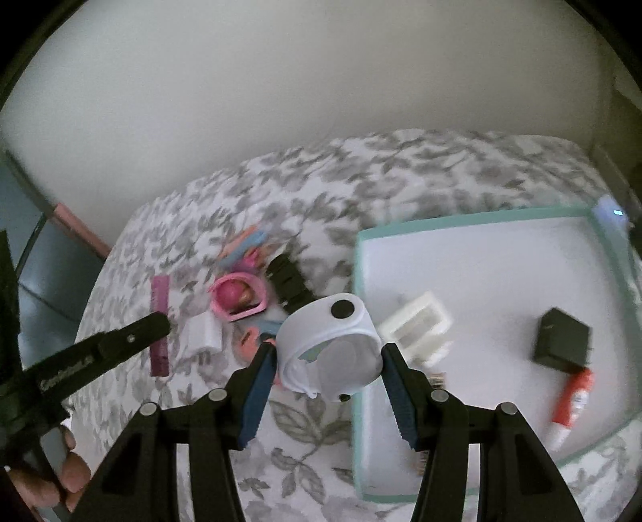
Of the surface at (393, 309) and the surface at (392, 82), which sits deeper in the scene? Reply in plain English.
My answer is the surface at (392, 82).
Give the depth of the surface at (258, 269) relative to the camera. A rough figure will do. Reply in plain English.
Around 281 mm.
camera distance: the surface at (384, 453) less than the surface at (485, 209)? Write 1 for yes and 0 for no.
1
